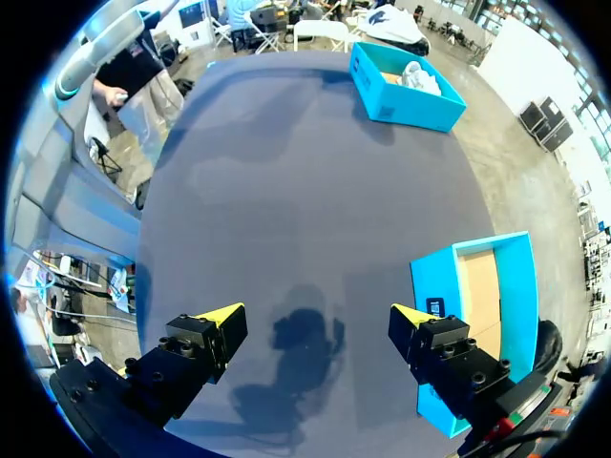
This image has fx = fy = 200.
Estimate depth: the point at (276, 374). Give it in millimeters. About 306 millimeters
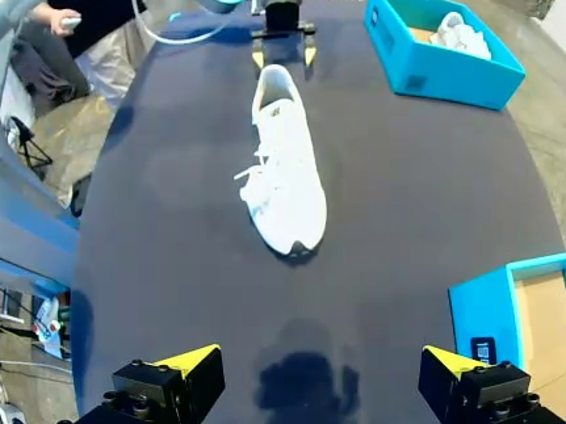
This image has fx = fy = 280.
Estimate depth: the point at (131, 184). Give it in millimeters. About 465 millimeters
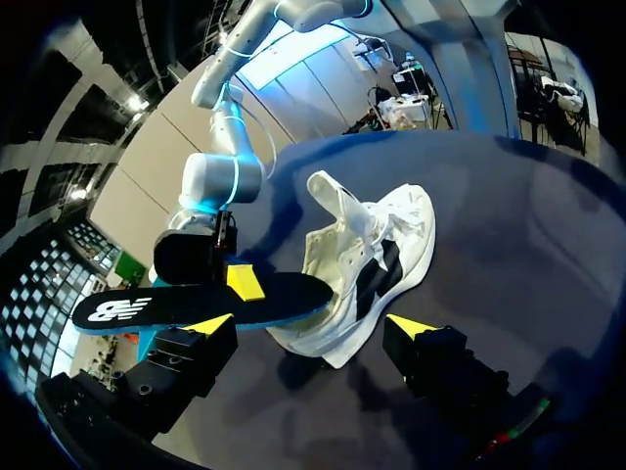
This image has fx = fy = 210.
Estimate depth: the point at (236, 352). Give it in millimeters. About 354 millimeters
